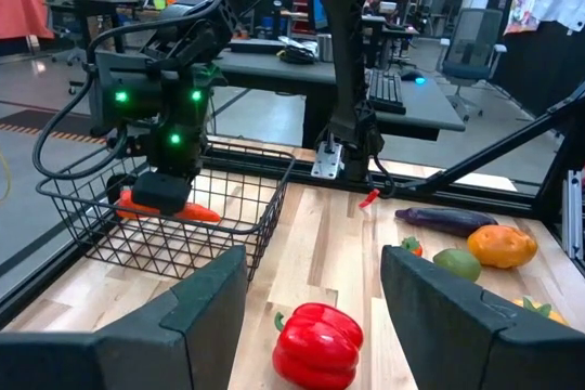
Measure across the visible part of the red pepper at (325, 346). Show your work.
True size ~ 7.6 cm
Opposite edges: (277, 343), (358, 349)
Size in the image = sqrt((358 - 277)**2 + (349 - 343)**2) = 81 px
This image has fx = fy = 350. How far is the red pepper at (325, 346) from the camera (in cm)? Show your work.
Distance = focal length * true size / size in the image = 350 * 7.6 / 81 = 32.8 cm
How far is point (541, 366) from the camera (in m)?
0.047
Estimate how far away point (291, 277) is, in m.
0.489
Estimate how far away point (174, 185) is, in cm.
41.6
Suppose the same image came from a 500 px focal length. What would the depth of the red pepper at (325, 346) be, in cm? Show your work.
Distance = focal length * true size / size in the image = 500 * 7.6 / 81 = 46.9 cm
